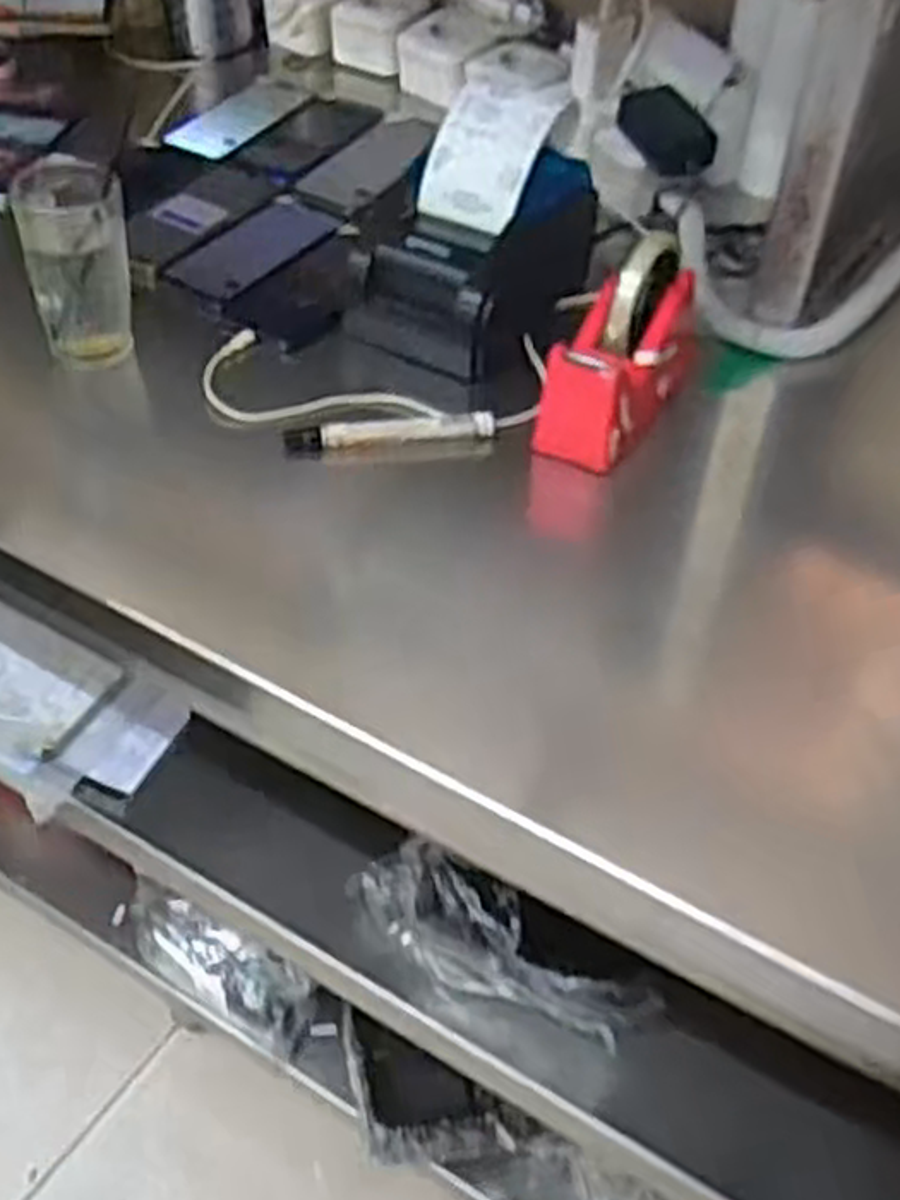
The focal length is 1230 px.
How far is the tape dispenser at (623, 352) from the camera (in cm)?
82.3
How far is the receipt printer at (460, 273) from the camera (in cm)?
91.6
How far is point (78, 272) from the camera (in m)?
0.863
